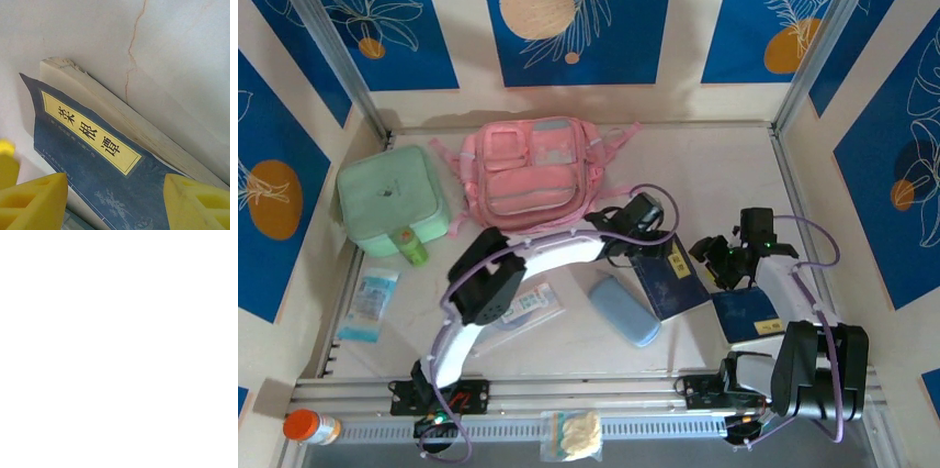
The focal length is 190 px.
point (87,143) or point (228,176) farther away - point (87,143)
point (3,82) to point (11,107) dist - 3.5 cm
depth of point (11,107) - 24.7 cm
